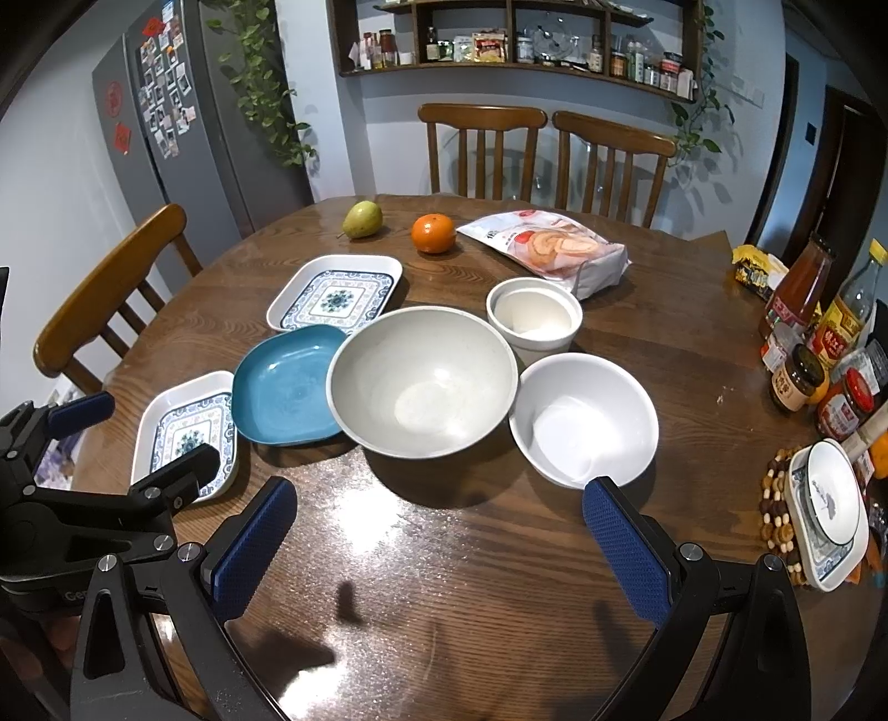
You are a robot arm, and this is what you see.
distance from the pale rectangular tray at (340, 291) to the orange at (433, 234)? In cm, please.
14.1 centimeters
Does the width of the orange at (433, 234) exceed 2 centimeters? (Y/N)
Y
How far back from the lens is the orange at (433, 234)? In cm, please.
42.0 centimeters
